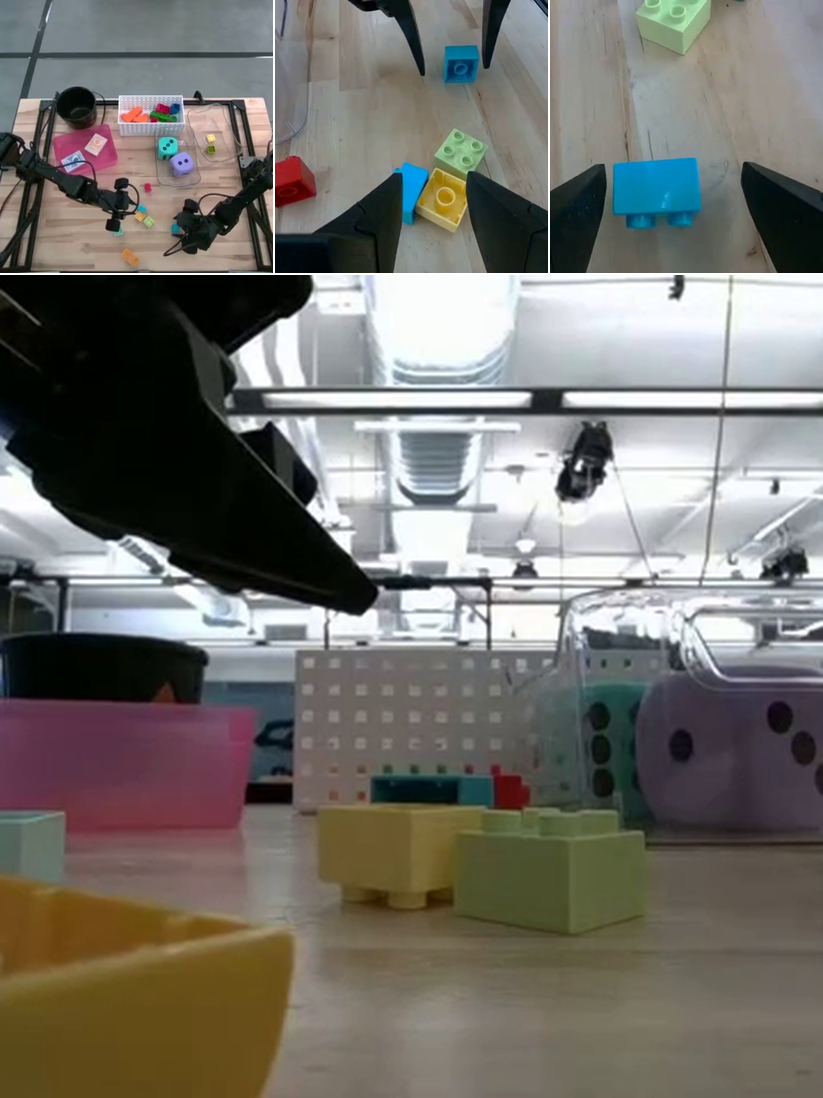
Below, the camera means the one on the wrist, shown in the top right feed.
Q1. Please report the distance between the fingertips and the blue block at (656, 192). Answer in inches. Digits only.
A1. 0.9

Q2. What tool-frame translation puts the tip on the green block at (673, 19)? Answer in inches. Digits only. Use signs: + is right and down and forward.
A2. (-0.1, -2.7, 1.9)

